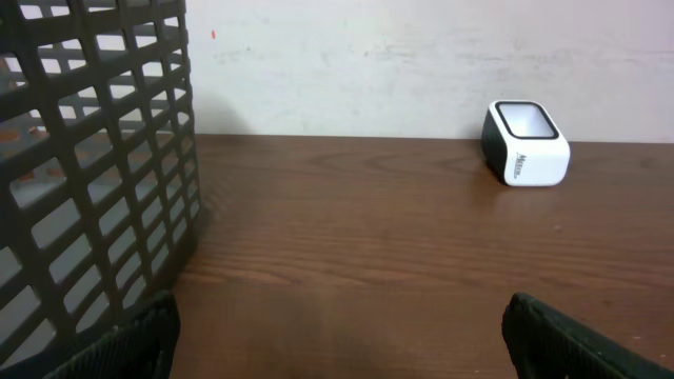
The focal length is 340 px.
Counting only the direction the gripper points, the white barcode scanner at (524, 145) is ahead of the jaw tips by 35.2 cm.
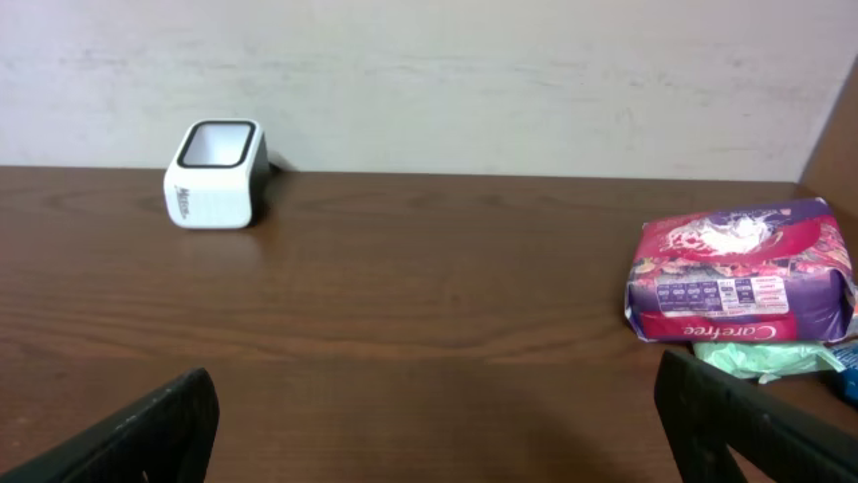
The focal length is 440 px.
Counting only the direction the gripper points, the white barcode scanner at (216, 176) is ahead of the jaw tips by 35.0 cm.
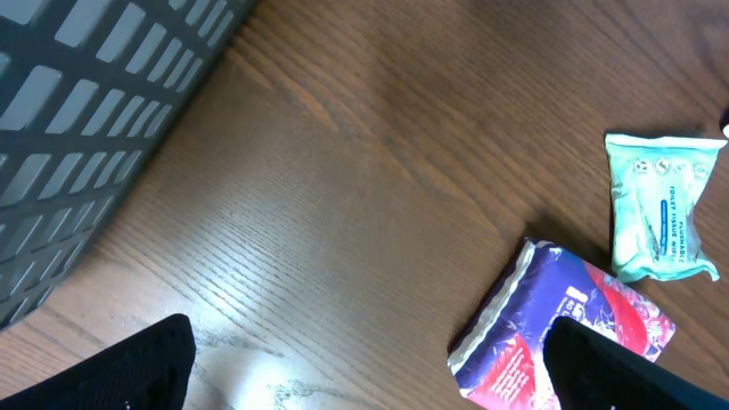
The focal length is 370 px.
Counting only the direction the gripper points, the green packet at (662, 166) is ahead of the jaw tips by 21.5 cm.
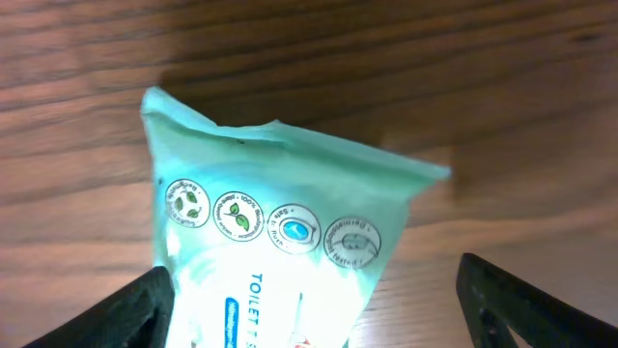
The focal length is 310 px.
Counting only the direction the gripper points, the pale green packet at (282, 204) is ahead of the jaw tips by 0.7 cm.
